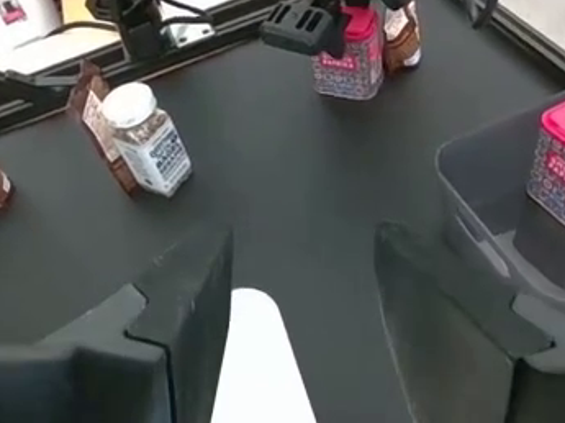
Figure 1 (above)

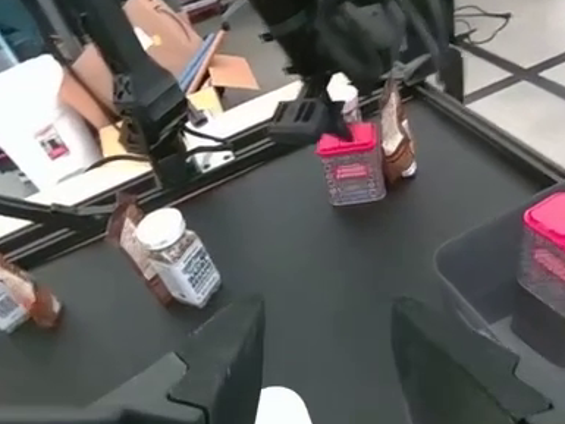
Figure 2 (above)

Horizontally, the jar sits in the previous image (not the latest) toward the left.
